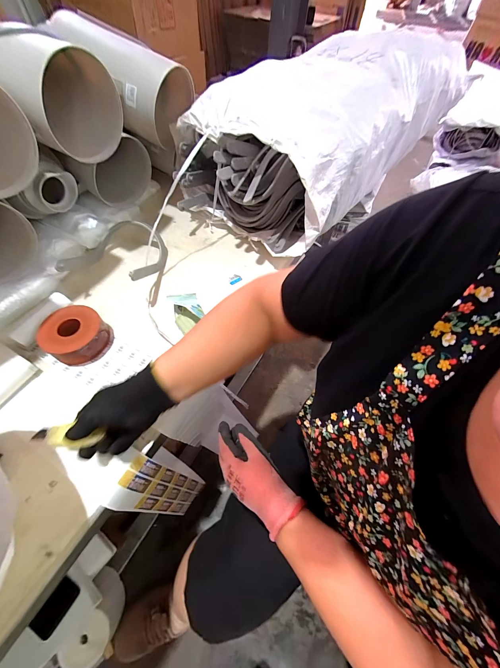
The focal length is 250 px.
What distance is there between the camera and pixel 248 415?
854mm

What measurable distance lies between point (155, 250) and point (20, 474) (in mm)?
496

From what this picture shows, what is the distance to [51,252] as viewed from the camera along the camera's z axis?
53.1 cm

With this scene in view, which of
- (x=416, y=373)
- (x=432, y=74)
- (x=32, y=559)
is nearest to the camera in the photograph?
(x=416, y=373)

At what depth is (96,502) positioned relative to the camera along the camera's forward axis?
1.141 ft

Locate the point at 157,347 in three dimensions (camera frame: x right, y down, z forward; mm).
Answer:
(-173, 25, 469)

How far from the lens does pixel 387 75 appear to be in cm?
58.7

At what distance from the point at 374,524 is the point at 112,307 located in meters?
0.543

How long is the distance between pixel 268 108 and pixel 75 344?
0.790m

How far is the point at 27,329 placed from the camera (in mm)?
454

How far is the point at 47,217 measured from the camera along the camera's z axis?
0.586 metres

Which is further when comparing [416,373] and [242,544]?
[242,544]

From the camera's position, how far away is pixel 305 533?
30.9cm

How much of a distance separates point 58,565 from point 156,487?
0.141 m

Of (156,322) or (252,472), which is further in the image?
(156,322)

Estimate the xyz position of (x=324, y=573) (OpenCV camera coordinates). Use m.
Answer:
(0.082, 0.263, 0.277)

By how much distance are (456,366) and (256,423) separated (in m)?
0.742

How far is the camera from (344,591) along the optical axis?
0.262 metres

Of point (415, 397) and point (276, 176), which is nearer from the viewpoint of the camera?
point (415, 397)

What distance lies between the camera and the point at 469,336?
0.531 ft

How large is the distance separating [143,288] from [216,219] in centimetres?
27.6

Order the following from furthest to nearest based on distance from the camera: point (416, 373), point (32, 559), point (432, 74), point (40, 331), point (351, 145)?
1. point (432, 74)
2. point (351, 145)
3. point (40, 331)
4. point (32, 559)
5. point (416, 373)

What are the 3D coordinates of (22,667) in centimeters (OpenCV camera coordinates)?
(-38.7, 56.6, 42.9)
